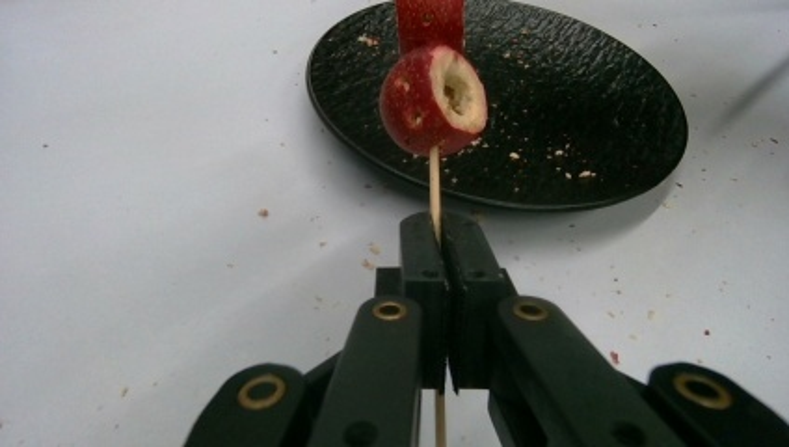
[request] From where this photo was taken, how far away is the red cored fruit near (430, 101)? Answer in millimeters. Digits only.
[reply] 85
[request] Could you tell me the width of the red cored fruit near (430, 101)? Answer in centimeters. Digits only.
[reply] 2.4
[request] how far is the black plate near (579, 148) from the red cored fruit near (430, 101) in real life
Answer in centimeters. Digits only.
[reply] 15.2
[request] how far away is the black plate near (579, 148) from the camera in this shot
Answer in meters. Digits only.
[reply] 0.209
